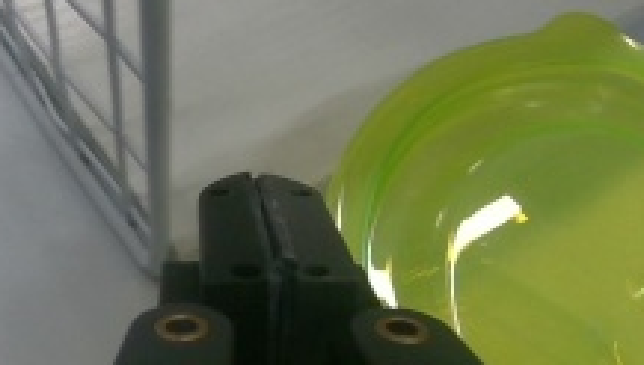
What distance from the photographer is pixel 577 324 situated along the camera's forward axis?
0.174m

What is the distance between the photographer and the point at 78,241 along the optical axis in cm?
15.5

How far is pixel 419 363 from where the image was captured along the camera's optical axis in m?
0.073

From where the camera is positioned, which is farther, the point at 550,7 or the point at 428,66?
the point at 550,7

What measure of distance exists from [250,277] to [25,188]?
102 mm

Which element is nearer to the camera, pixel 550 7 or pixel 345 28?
pixel 345 28

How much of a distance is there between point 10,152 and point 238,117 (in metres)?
0.063

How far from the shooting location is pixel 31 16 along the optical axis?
182mm

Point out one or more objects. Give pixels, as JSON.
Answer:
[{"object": "translucent green lid", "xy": [621, 259]}, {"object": "white wire rack", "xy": [87, 25]}]

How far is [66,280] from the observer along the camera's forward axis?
14.8 centimetres

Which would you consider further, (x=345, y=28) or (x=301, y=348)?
(x=345, y=28)

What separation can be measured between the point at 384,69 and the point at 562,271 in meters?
0.072

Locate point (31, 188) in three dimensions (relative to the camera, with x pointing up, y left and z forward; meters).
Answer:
(-0.001, 0.076, 0.161)

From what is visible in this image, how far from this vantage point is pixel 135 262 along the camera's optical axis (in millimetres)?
155

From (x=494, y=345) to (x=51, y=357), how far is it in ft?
0.346

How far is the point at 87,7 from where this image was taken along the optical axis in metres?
0.185

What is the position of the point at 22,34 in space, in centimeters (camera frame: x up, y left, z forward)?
(4.3, 8.6, 17.8)

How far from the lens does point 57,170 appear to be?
166mm
